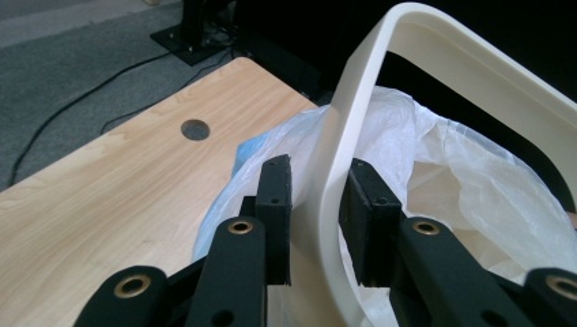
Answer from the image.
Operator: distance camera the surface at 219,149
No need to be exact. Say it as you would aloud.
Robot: twenty inches
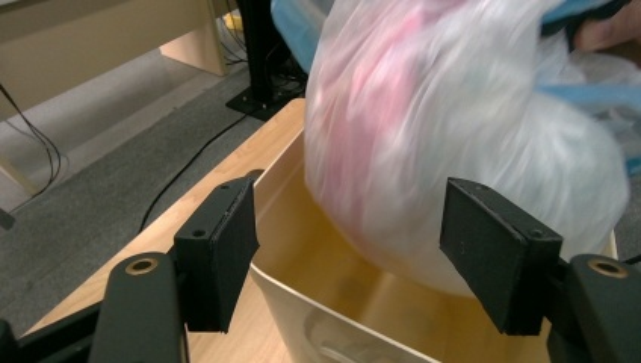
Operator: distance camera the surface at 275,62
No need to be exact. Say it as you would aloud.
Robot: seventy inches
